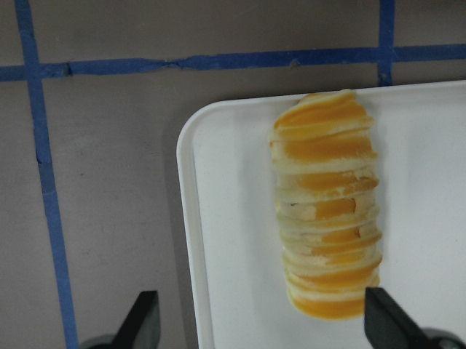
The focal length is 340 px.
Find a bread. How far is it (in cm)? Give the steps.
Pixel: (324, 156)
Edge pixels: (317, 94), (340, 319)
Size in the image = sqrt((340 - 317)^2 + (319 - 94)^2) = 226 px
True size: about 14.3 cm
Depth = focal length * true size / size in the image = 340 * 14.3 / 226 = 21.5 cm
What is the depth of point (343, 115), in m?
0.199
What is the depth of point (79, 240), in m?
0.248
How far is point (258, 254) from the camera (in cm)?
24.9
